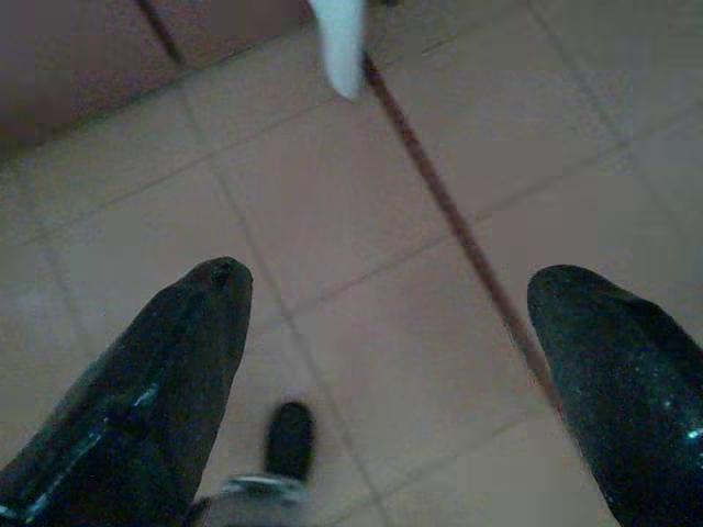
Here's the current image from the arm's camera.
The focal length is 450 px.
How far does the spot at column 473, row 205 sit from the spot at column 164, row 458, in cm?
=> 69.2 centimeters
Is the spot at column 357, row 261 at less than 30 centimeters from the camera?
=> no
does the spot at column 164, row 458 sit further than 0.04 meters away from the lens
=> yes
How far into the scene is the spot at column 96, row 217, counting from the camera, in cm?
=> 72.9 centimeters
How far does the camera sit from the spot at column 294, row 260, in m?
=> 0.700 meters
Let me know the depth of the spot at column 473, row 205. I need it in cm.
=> 70.9 centimeters
